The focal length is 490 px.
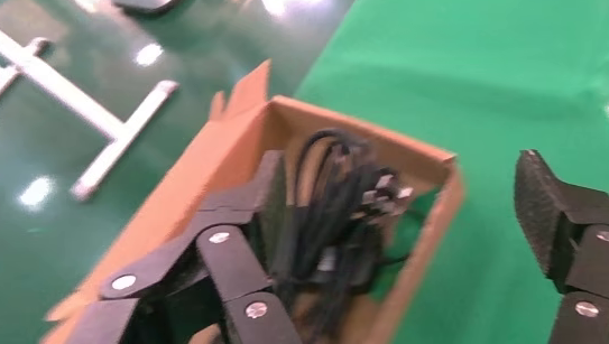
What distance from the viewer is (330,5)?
1797mm

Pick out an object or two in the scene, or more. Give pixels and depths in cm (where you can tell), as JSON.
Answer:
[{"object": "cord", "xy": [333, 202]}, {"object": "box wall", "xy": [423, 238], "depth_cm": 33.7}]

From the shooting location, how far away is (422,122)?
1.341ft

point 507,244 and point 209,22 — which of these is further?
point 209,22

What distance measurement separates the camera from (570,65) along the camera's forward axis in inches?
14.70

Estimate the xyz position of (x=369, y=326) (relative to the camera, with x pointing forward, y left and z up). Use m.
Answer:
(0.344, -0.047, -0.109)

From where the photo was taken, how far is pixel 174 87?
6.054 ft

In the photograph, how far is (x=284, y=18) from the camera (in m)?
1.80

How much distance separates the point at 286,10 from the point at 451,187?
5.286 feet

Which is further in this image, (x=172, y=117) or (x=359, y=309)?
(x=172, y=117)

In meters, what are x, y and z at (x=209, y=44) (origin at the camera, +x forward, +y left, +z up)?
(1.902, 0.355, 0.488)

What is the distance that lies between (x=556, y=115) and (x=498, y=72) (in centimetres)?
6.7

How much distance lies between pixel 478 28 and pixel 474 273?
233 mm

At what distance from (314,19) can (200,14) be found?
0.54 m

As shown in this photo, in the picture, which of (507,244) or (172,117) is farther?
(172,117)

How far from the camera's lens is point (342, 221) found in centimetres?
33.5

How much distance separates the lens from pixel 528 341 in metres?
0.30

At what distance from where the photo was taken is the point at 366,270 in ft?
1.12
